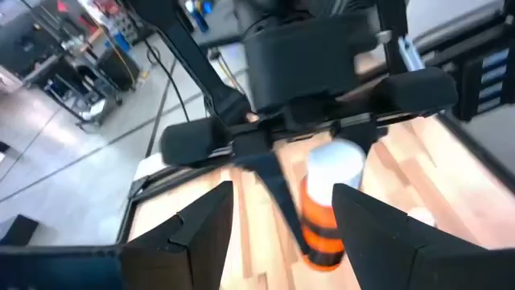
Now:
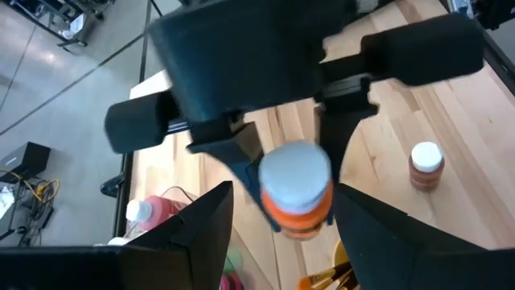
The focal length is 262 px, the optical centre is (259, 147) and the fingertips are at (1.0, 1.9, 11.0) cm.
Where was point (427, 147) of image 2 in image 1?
[419, 212]
